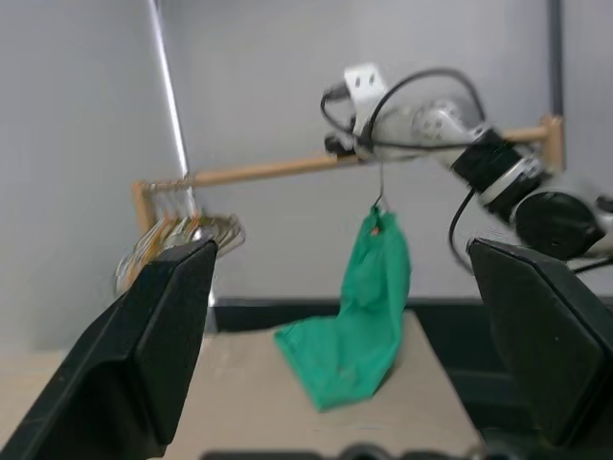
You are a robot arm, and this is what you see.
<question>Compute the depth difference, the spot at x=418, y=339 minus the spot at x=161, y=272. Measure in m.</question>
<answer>0.535 meters</answer>
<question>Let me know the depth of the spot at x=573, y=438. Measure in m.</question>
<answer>0.065 meters</answer>
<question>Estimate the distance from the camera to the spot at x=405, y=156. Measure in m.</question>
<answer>0.424 meters</answer>
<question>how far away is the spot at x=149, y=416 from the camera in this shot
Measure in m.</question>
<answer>0.066 meters</answer>
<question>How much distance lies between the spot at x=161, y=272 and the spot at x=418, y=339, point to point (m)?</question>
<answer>0.598 meters</answer>
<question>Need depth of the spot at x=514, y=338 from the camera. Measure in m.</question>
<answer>0.084 meters</answer>
